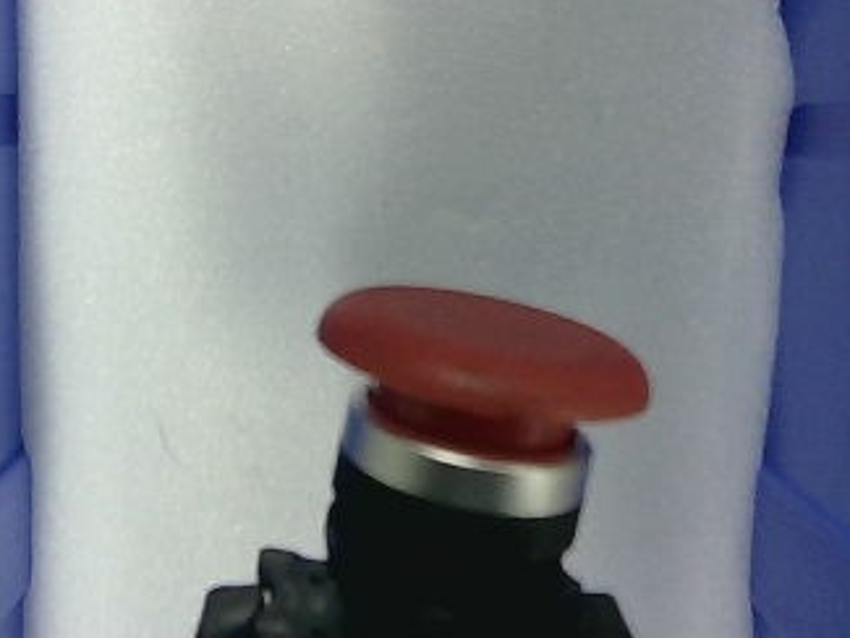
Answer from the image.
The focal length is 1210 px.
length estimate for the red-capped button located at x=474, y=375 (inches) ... 1.7
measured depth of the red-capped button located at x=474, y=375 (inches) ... 6.0
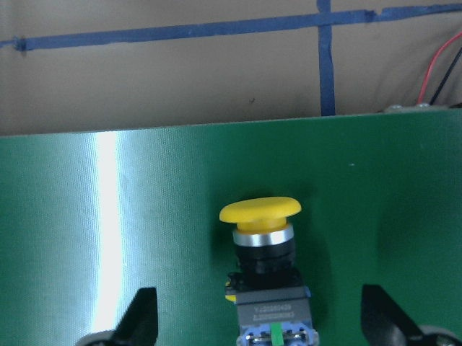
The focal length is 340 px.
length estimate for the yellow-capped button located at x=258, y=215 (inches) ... 1.6
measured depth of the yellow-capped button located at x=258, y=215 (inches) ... 6.4
